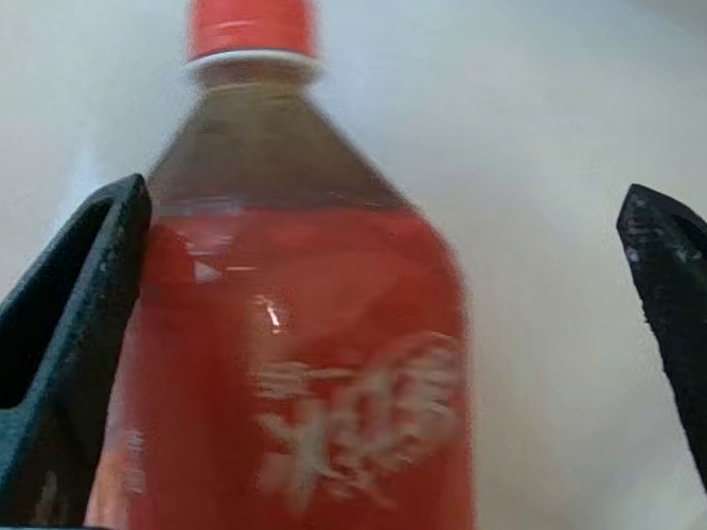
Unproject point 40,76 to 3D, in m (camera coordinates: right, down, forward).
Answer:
(-0.091, -0.055, 0.194)

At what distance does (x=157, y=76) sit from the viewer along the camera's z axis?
0.19 m

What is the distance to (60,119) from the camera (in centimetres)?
19.4

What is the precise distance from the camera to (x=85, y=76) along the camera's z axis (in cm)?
19.3

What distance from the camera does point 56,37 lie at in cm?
19.4

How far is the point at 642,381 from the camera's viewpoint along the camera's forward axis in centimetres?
18.5

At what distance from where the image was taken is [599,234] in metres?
0.19

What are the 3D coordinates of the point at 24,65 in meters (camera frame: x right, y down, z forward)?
(-0.096, -0.058, 0.195)

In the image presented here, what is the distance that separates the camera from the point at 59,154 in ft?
0.64

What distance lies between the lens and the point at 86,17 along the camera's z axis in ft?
0.63

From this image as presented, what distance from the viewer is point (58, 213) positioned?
0.20 meters

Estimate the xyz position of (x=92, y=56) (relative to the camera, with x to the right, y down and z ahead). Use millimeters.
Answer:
(-75, -60, 193)
